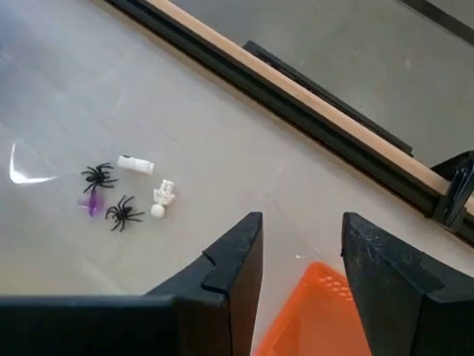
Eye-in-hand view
Q1. What is the distance between the camera and the small white ball?
a. 21 centimeters
b. 29 centimeters
A1. b

Q2. Tell me the gap between the fingertips and the orange basket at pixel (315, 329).
a. 44 centimeters
b. 20 centimeters
c. 96 centimeters
A2. b

Q3. Does the end effector have to travel left to line up with the small white ball?
a. Yes
b. No
A3. a

